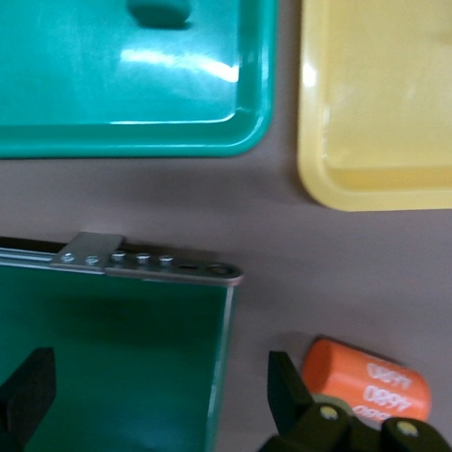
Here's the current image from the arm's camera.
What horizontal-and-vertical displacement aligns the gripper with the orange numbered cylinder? About 6.3 in right and 3.1 in down.
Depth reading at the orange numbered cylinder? Its depth is about 10.9 in.
